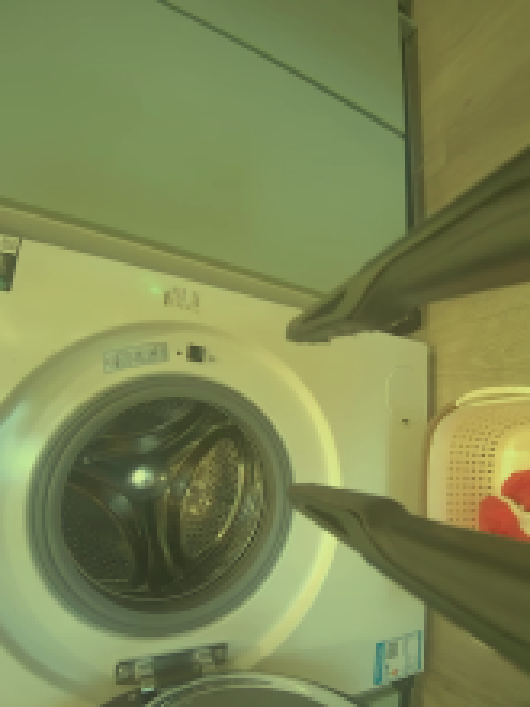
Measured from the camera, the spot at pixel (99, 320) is 17.2 in away.
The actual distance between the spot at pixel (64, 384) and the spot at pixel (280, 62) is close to 26.4 in.
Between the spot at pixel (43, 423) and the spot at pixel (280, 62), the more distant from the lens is the spot at pixel (280, 62).
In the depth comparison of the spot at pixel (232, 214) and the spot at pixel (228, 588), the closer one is the spot at pixel (228, 588).
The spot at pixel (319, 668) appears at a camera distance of 18.8 in.
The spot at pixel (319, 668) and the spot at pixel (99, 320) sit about 22.7 in from each other.
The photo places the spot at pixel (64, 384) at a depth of 16.4 in.
